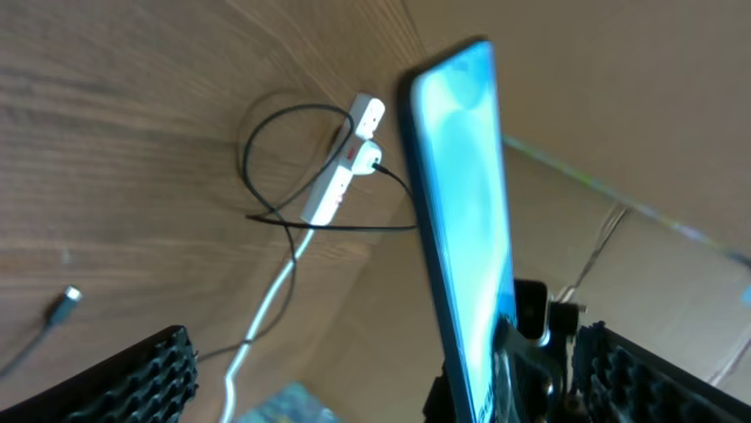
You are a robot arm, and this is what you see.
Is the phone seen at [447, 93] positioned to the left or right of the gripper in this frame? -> Right
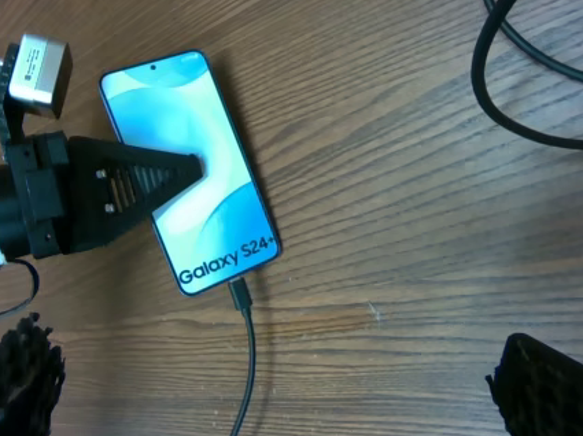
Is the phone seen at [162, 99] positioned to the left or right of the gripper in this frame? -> Left
